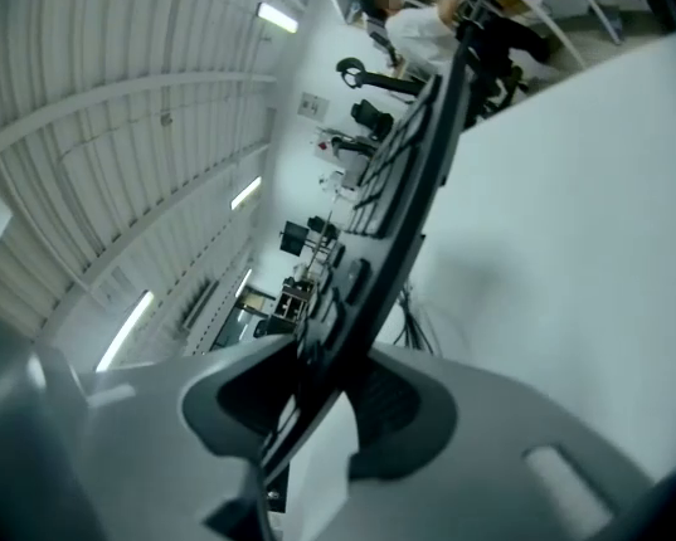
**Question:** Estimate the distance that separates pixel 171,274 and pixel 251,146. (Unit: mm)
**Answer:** 3012 millimetres

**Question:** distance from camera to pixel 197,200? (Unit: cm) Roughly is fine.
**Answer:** 247 centimetres

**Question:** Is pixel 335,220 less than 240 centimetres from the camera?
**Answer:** No

